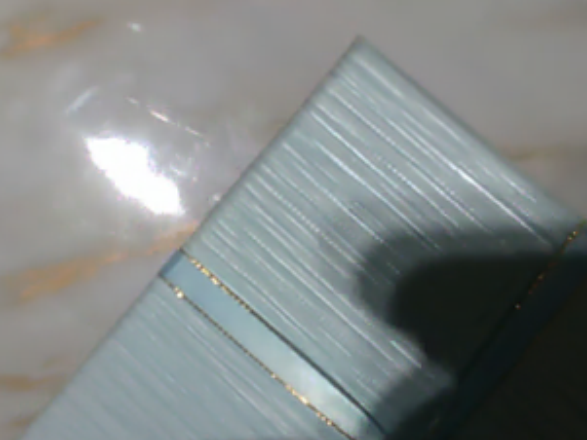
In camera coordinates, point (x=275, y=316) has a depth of 0.184 meters.
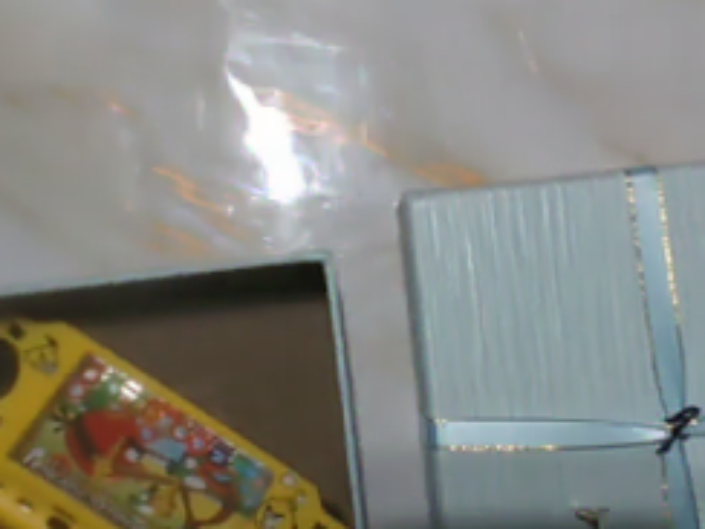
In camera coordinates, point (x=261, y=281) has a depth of 0.430 meters.
